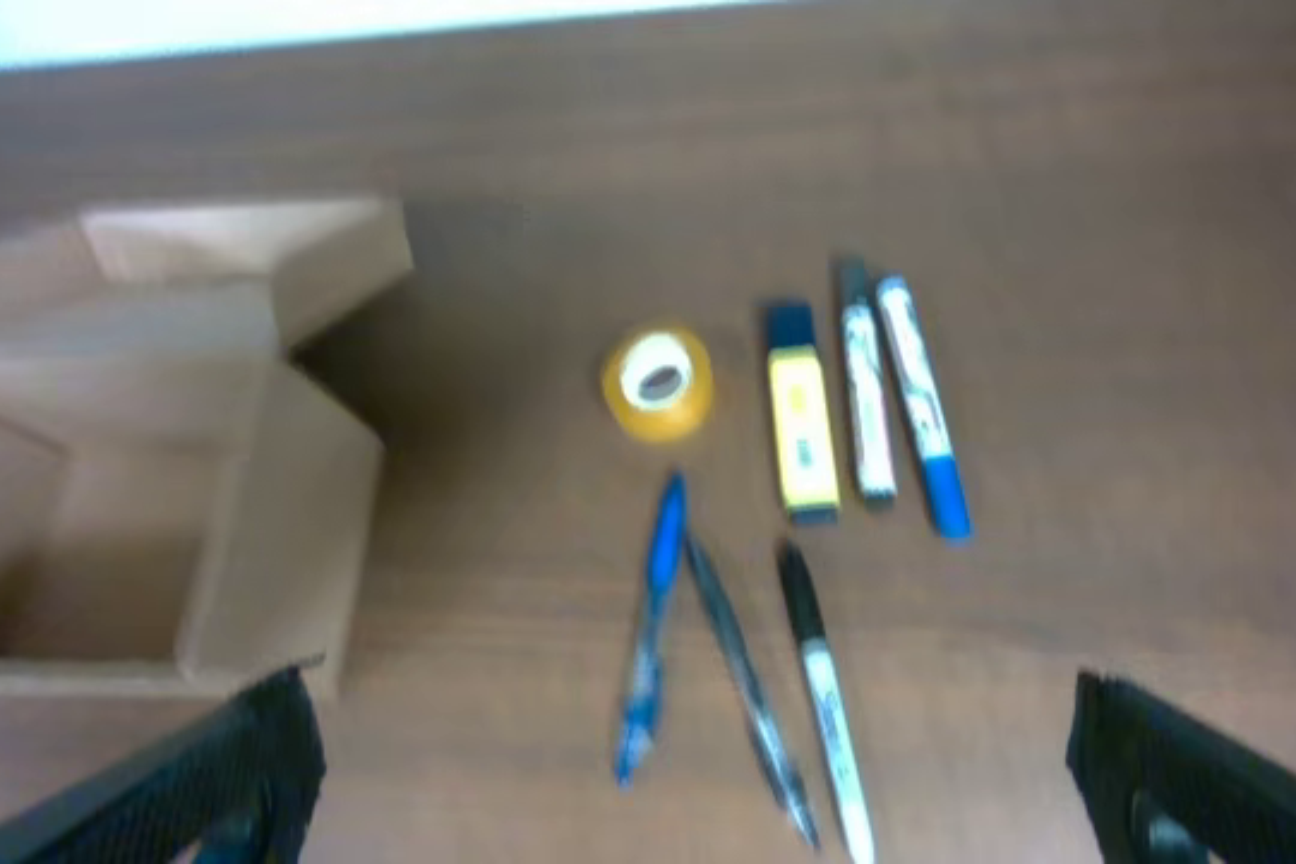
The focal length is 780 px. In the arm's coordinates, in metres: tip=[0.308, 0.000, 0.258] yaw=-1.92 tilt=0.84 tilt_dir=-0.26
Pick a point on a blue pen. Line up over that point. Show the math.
Blue pen: at (639, 728)
Spot straight below the gripper: (763, 750)
Offset right in the picture ≈ -0.054 m
Offset up in the picture ≈ 0.008 m
Picture right, in the arm's axes = (cos(yaw), sin(yaw)) = (cos(-1.92), sin(-1.92)) = (-0.342, -0.940)
Picture up, in the arm's axes = (-sin(yaw), cos(yaw)) = (0.940, -0.342)
Move = offset right × picture right + offset up × picture up = -0.054 × (-0.342, -0.940) + 0.008 × (0.940, -0.342) = (0.026, 0.048) m
Goal = tip + move = (0.308, 0.000) + (0.026, 0.048) = (0.334, 0.048) m
Distance to move = √(0.026² + 0.048²) = 0.055 m
Lined up before moving (within 0.02 m)? 0.055 ≥ 0.02, so no
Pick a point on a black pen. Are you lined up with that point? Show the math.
Black pen: at (798, 589)
Spot straight below the gripper: (763, 750)
Offset right in the picture ≈ 0.018 m
Offset up in the picture ≈ 0.068 m
Picture right, in the arm's axes = (cos(yaw), sin(yaw)) = (cos(-1.92), sin(-1.92)) = (-0.342, -0.940)
Picture up, in the arm's axes = (-sin(yaw), cos(yaw)) = (0.940, -0.342)
Move = offset right × picture right + offset up × picture up = 0.018 × (-0.342, -0.940) + 0.068 × (0.940, -0.342) = (0.058, -0.040) m
Goal = tip + move = (0.308, 0.000) + (0.058, -0.040) = (0.366, -0.040) m
Distance to move = √(0.058² + (-0.040)²) = 0.070 m
Lined up (within 0.02 m)? 0.070 ≥ 0.02, so no
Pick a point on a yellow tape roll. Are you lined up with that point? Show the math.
Yellow tape roll: at (658, 387)
Spot straight below the gripper: (763, 750)
Offset right in the picture ≈ -0.049 m
Offset up in the picture ≈ 0.169 m
Picture right, in the arm's axes = (cos(yaw), sin(yaw)) = (cos(-1.92), sin(-1.92)) = (-0.342, -0.940)
Picture up, in the arm's axes = (-sin(yaw), cos(yaw)) = (0.940, -0.342)
Move = offset right × picture right + offset up × picture up = -0.049 × (-0.342, -0.940) + 0.169 × (0.940, -0.342) = (0.176, -0.012) m
Goal = tip + move = (0.308, 0.000) + (0.176, -0.012) = (0.484, -0.012) m
Distance to move = √(0.176² + (-0.012)²) = 0.176 m
Lined up (within 0.02 m)? 0.176 ≥ 0.02, so no
